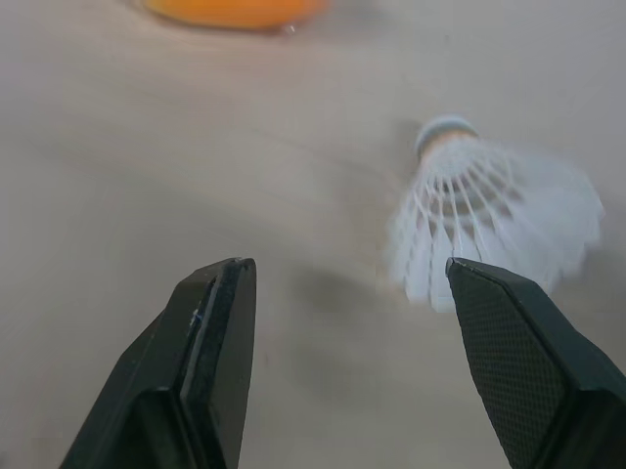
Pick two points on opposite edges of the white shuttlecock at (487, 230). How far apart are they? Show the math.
Actual span ~ 7.1 cm
Endpoints: (406, 196), (577, 269)
Span in pixels = sqrt((577 - 406)**2 + (269 - 196)**2) = 186 px
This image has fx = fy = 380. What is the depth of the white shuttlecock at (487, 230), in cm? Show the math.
Depth = focal length * actual span / span in pixels = 380 * 7.1 / 186 = 14.5 cm
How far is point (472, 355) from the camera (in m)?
0.09
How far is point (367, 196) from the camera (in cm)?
15.2
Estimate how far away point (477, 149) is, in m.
0.17
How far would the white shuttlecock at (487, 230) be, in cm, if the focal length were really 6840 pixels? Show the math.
Depth = focal length * actual span / span in pixels = 6840 * 7.1 / 186 = 261.1 cm
